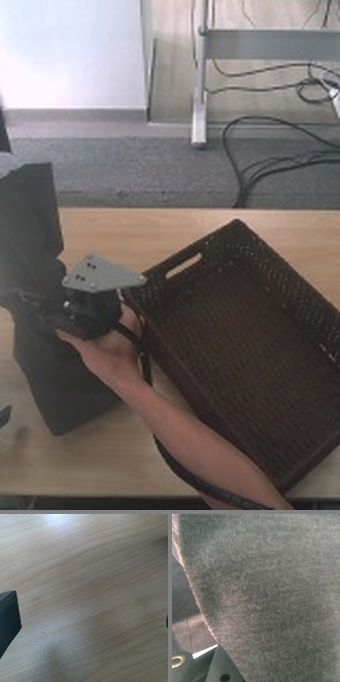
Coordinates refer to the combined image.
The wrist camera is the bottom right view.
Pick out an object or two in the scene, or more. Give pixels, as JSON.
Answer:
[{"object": "cloth", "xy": [270, 601]}]

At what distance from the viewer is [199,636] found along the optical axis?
107.2cm

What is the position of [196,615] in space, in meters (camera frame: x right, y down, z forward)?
(-0.383, 0.112, 1.023)

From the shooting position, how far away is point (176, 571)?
0.89 m

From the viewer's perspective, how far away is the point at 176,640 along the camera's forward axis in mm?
1009

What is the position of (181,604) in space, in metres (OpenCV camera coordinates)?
(-0.449, 0.040, 0.955)

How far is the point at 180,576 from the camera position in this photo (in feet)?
2.96

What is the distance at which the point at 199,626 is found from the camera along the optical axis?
3.457 feet

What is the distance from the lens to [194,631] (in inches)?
41.19

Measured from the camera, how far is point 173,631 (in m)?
0.98

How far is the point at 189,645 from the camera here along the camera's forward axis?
1.06 metres
